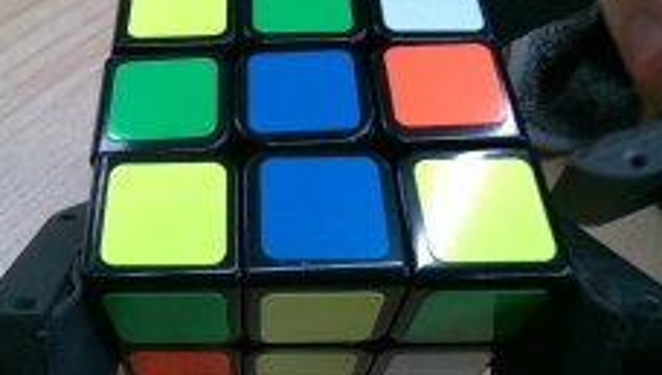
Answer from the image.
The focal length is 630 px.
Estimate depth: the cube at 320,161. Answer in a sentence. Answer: In camera coordinates, the cube at 320,161 has a depth of 0.073 m.
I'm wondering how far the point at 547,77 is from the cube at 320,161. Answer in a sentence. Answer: The point at 547,77 lies at a distance from the cube at 320,161 of about 0.177 m.
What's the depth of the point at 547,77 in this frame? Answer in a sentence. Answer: The point at 547,77 is at a depth of 0.231 m.
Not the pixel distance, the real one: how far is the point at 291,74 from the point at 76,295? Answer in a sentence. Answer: The Euclidean distance from the point at 291,74 to the point at 76,295 measures 0.038 m.
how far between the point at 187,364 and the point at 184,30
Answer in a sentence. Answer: The point at 187,364 and the point at 184,30 are 0.044 m apart.
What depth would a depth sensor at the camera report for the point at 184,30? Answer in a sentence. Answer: In this image, the depth of the point at 184,30 is roughly 0.083 m.
